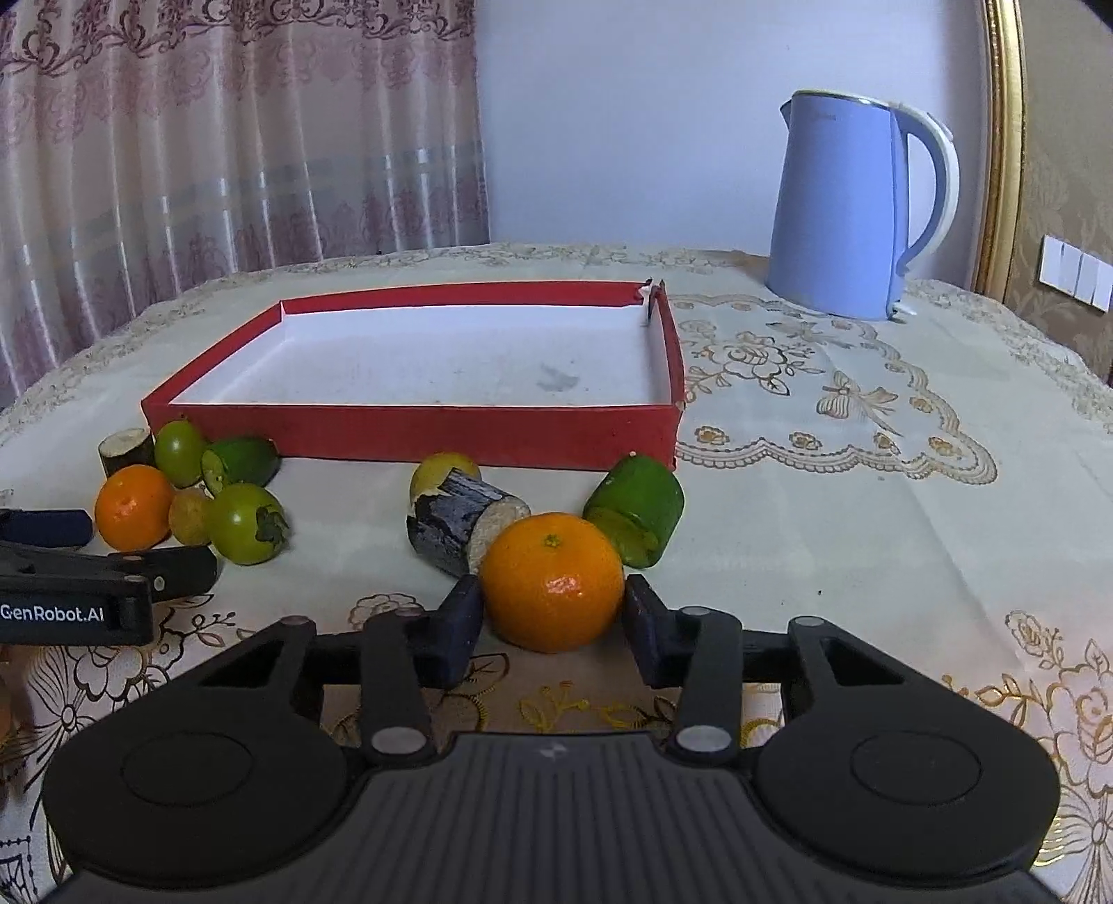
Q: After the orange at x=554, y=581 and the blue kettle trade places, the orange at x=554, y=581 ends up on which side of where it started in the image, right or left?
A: Right.
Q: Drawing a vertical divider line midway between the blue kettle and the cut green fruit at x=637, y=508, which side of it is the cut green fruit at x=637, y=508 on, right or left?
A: Left.
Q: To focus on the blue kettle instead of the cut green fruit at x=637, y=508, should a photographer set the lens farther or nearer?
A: Farther.
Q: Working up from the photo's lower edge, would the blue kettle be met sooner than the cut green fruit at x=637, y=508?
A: No.
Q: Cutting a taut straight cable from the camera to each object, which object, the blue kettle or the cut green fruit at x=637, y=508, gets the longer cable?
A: The blue kettle.
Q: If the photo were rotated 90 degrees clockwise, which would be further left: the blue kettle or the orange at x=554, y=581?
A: The orange.
